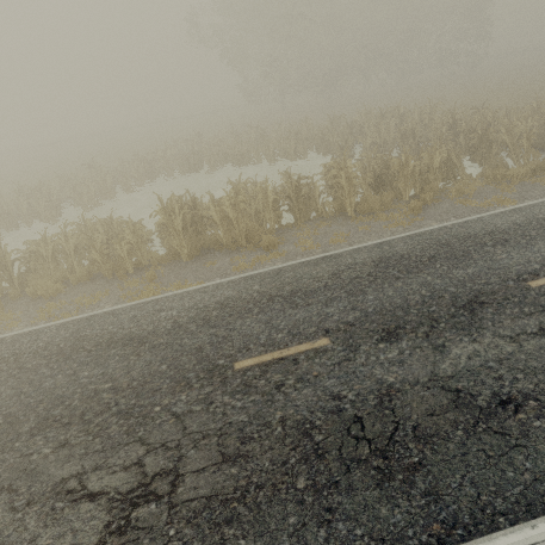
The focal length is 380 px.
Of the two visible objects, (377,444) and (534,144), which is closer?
(377,444)

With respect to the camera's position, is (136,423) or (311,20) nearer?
(136,423)

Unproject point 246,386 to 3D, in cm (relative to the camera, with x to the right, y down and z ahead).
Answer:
(-43, 191, 633)

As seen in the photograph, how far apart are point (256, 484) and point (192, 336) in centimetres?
364

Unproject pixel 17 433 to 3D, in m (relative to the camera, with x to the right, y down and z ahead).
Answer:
(-4.21, 2.67, 6.39)

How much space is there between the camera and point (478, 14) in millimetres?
34385

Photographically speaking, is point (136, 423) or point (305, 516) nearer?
point (305, 516)

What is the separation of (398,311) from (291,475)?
3.76m

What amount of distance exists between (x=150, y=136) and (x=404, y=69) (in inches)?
1092

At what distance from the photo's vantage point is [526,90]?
84.2 ft

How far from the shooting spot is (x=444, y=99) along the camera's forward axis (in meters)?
28.3

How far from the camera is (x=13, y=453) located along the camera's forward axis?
603 cm

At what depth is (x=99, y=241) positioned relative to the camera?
12845 mm

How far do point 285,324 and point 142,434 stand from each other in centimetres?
320

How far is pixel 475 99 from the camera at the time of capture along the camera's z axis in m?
26.9

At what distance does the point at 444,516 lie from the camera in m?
4.14

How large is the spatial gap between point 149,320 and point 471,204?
9.99m

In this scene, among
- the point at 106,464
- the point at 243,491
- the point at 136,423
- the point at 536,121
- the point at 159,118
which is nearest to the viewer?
the point at 243,491

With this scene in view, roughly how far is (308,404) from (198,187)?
19385 mm

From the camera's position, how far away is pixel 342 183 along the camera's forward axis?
11940 millimetres

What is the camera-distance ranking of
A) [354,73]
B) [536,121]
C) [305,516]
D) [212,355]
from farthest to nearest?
[354,73] → [536,121] → [212,355] → [305,516]

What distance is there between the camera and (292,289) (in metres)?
8.86

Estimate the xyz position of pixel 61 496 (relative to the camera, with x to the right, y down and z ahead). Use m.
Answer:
(-2.86, 3.05, 5.22)
